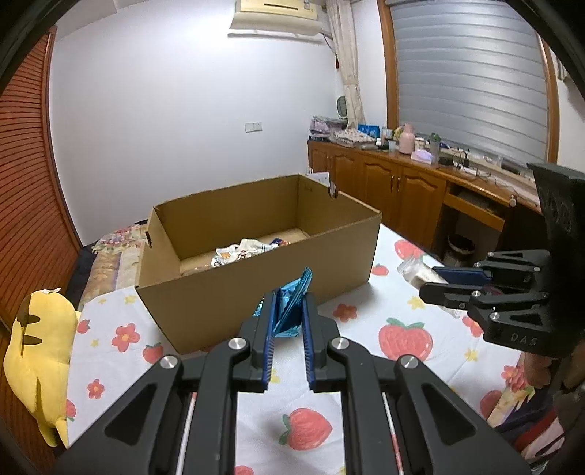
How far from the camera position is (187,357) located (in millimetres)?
234

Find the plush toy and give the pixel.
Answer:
[40,358]

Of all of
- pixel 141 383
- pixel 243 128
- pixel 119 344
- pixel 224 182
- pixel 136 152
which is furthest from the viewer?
pixel 224 182

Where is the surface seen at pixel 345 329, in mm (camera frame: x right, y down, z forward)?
(72, 112, 272)

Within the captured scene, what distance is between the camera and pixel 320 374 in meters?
0.07

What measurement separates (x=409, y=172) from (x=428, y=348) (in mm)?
1341

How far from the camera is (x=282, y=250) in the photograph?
8.77 inches

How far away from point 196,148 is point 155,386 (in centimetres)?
204.5

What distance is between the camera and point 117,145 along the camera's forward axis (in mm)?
1339

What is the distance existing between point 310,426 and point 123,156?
2110 millimetres

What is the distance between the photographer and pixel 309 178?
1.382 feet

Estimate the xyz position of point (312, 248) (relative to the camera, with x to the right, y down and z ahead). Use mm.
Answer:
(24, 6, 243)

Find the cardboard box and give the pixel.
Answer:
(255, 255)

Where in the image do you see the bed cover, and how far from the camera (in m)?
[365, 329], 0.269 m

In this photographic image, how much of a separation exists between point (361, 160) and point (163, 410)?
6.011 ft

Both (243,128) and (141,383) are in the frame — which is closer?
(141,383)

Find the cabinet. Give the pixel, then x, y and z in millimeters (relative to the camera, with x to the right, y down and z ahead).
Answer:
(395,186), at (736, -395, 1420)

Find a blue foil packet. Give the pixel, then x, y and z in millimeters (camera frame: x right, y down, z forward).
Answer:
[288, 307], at (-1, 33, 113)

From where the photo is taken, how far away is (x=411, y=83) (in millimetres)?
1315

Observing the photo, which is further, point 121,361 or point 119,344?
point 119,344

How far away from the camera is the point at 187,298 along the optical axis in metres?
0.20

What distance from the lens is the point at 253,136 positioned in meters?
1.92
